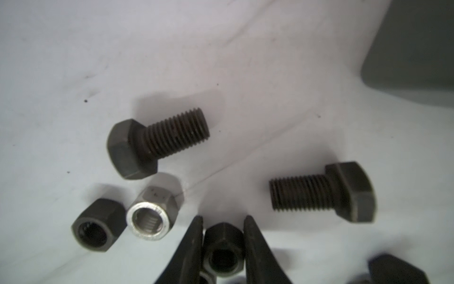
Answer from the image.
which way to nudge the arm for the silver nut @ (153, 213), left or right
left
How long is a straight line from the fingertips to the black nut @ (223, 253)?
0.012m
